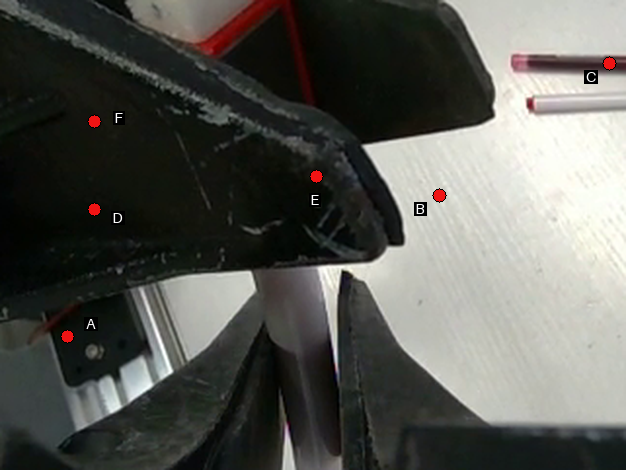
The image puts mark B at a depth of 50.2 cm.
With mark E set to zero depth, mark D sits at 2.6 cm.
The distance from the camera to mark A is 57.8 cm.
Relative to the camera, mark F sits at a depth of 7.9 cm.
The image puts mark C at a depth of 47.1 cm.
